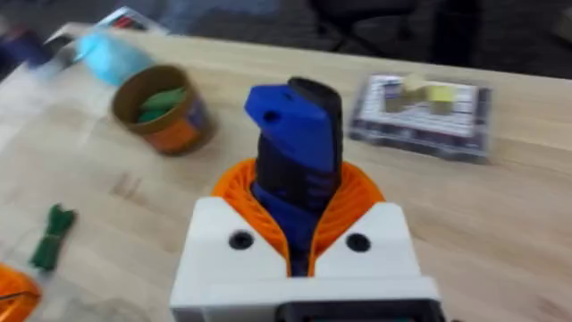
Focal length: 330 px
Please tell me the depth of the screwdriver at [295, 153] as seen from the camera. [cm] Around 15.1cm
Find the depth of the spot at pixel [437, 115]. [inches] Around 19.6in
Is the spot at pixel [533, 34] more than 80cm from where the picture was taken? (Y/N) Y
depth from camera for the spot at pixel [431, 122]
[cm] Around 49.6cm
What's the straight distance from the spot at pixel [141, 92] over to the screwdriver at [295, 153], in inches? Around 19.8in
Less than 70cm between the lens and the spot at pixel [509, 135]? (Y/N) Y
